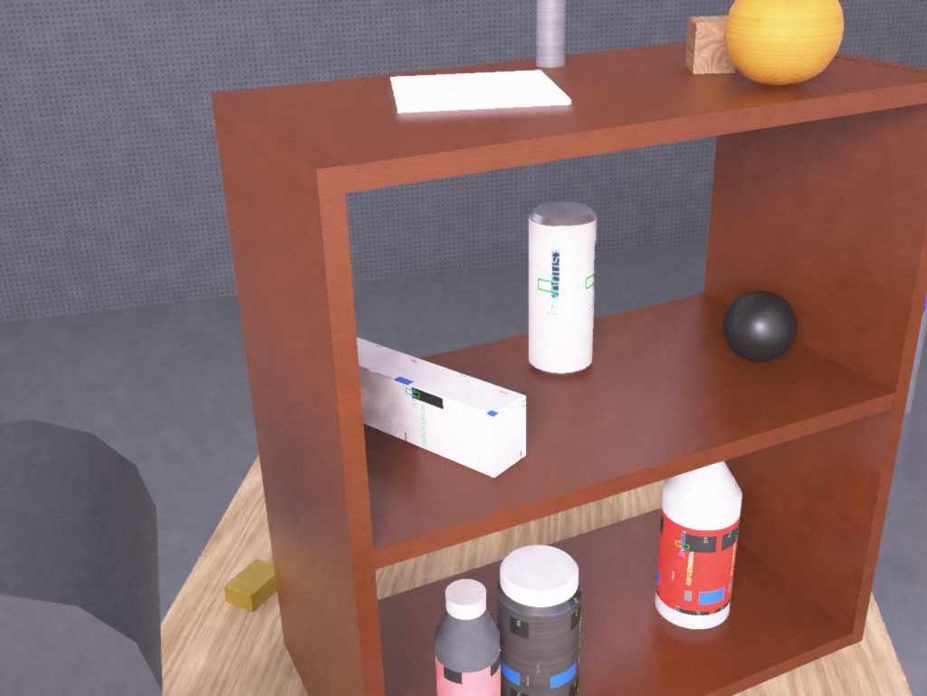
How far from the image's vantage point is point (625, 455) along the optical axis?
2.294 ft

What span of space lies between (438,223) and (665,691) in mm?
3041

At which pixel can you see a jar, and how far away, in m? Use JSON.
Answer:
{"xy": [539, 623], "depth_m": 0.742}

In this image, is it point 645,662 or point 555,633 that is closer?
point 555,633

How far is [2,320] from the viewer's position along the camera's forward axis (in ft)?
11.50

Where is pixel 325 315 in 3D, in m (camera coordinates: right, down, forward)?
(-0.075, -0.018, 0.541)

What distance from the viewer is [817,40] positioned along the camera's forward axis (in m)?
0.62

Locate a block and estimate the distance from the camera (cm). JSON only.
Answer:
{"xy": [707, 46], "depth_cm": 70.0}

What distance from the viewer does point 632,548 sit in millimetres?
993

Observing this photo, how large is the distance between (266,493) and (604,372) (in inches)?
11.69

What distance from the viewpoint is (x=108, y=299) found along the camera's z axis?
3566 millimetres

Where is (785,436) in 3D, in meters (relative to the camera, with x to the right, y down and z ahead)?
(0.239, 0.065, 0.735)

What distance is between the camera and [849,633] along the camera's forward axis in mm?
875

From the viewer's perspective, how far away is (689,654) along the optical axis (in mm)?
856

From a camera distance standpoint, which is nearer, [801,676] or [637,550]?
[801,676]

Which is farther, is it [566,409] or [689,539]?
[689,539]

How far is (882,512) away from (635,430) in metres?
0.25

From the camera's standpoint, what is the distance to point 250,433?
2.75 metres

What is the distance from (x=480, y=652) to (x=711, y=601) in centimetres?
25.1
